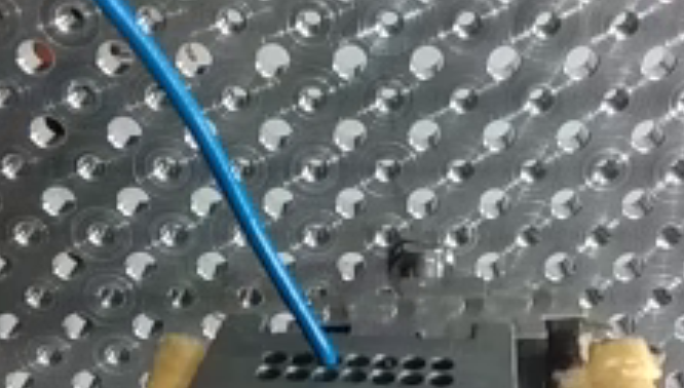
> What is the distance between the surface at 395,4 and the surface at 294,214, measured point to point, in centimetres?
Best guess: 6.5 centimetres.
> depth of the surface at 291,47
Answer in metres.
0.242 metres or so.
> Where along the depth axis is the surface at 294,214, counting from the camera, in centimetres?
The camera is 26.1 centimetres from the surface at 294,214.
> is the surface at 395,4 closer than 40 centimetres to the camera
Yes
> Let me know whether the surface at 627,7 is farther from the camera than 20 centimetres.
Yes
